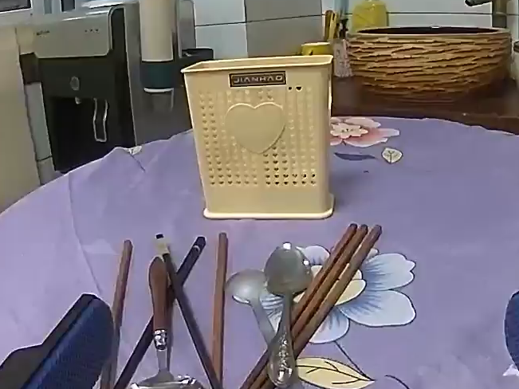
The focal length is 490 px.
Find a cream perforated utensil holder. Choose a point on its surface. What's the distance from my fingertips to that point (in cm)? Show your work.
Where the fingertips would meet: pixel (313, 290), depth ≈ 12.9 cm
Cream perforated utensil holder: pixel (260, 112), depth ≈ 46.0 cm
Ahead = object depth − fingertip depth = 46.0 − 12.9 = 33.1 cm
Right of the fingertips ≈ -4.8 cm
Down from the fingertips ≈ -7.7 cm
Straight-line distance = √(ahead² + right² + down²) = √(33.1² + (-4.8)² + (-7.7)²) = 34.3 cm
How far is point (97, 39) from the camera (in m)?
0.979
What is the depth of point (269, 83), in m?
0.450
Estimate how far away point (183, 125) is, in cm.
121.2
